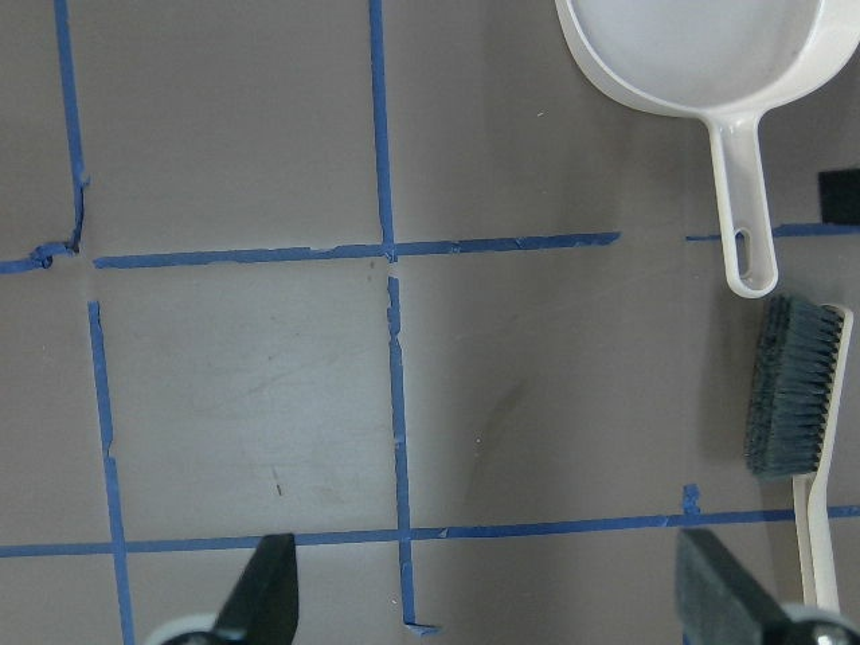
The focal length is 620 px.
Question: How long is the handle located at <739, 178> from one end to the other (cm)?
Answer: approx. 12.8 cm

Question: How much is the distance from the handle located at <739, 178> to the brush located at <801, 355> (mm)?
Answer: approx. 158 mm

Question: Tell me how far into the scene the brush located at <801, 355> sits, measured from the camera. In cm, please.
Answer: approx. 49.5 cm

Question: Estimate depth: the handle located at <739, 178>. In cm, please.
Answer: approx. 44.4 cm

